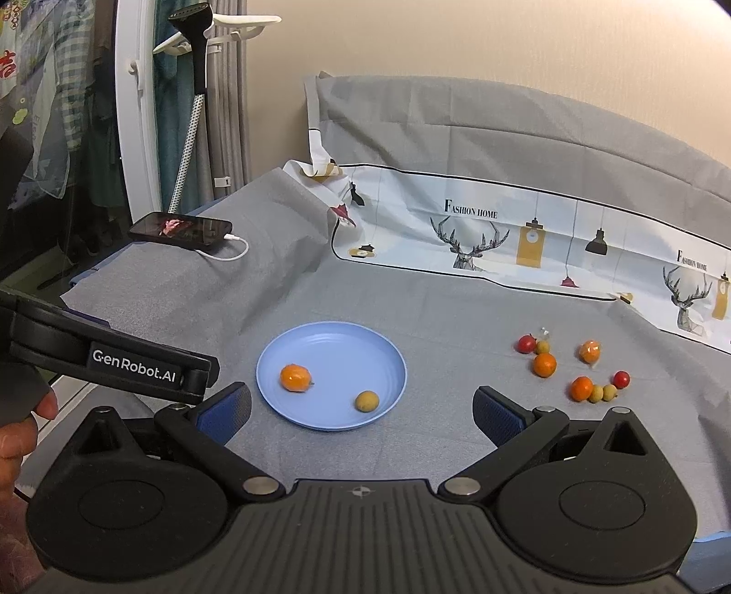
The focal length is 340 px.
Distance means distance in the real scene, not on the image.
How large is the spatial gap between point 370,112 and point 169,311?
0.655 metres

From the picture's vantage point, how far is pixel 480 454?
0.362m

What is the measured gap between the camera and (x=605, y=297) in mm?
609

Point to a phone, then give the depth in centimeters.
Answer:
[181, 229], 44.6 centimeters

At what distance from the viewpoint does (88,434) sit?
0.203 ft

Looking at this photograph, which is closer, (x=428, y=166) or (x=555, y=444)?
(x=555, y=444)

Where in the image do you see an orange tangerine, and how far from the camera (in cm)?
[296,377], 41.8 cm

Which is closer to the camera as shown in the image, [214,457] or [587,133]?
[214,457]

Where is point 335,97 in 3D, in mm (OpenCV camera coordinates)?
(-77, -512, 770)

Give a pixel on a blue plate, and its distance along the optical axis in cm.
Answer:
(338, 340), 51.3 cm

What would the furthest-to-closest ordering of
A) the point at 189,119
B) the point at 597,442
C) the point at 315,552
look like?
1. the point at 189,119
2. the point at 597,442
3. the point at 315,552

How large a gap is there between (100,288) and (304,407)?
300 millimetres

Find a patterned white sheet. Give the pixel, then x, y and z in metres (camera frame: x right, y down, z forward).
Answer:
[526, 238], at (0.375, -0.140, 0.730)

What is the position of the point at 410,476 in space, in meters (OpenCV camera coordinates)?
(0.050, 0.199, 0.340)

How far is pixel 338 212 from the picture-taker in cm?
73.1

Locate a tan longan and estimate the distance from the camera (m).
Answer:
(367, 401), 0.406 m

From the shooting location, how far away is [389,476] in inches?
13.35

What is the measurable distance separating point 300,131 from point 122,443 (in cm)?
113.8

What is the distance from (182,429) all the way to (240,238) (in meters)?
0.422

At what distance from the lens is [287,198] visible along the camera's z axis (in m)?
0.609

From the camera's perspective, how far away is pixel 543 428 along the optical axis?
0.248 feet

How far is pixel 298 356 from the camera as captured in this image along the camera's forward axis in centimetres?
47.8
